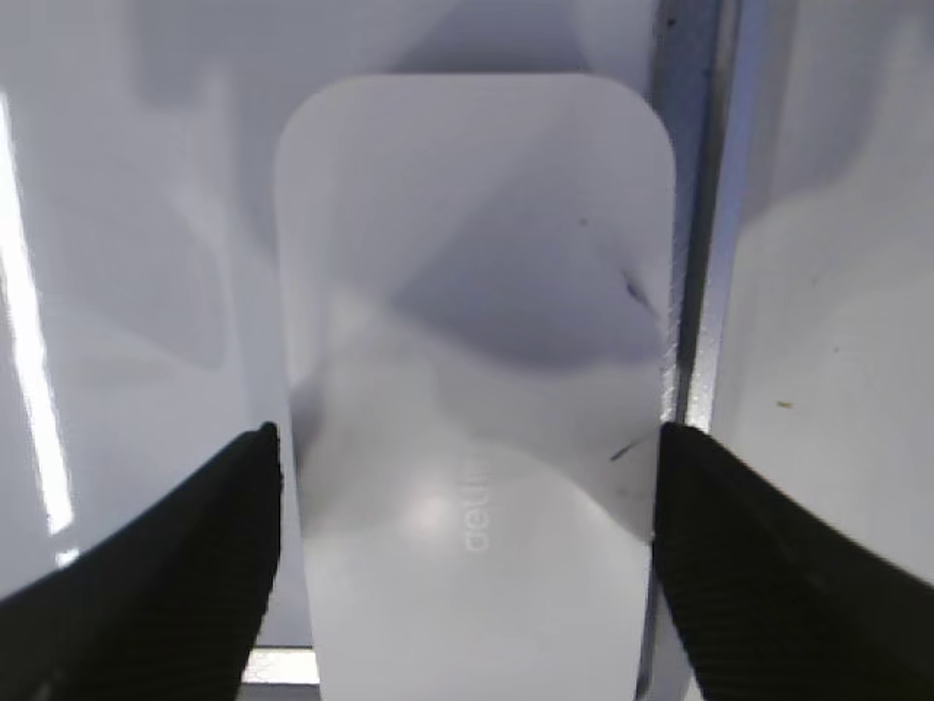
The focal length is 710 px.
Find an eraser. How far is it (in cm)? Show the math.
Pixel: (475, 365)
Endpoints: (291, 387), (663, 387)
Apparent span = 663 - 291 = 372 px
True span ≈ 6.0 cm
Distance from the camera = focal length * true span / apparent span = 710 * 6.0 / 372 = 11.5 cm
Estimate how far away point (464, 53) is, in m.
0.130
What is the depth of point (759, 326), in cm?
15.7
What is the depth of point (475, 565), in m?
0.126
